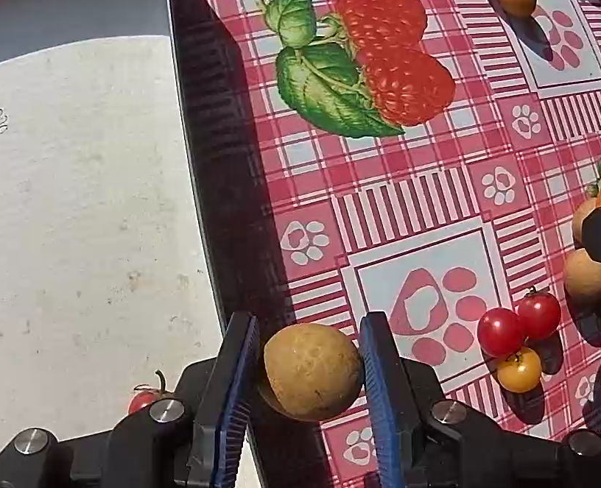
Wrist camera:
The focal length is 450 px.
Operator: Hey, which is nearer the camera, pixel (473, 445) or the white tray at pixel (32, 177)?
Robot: pixel (473, 445)
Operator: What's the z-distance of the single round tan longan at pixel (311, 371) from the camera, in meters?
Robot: ~0.106 m
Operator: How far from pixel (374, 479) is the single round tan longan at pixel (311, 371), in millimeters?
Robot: ~112 mm
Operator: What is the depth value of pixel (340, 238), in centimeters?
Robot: ~18.7 cm
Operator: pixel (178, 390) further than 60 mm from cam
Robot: yes
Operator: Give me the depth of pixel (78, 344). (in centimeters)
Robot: ~16.4 cm
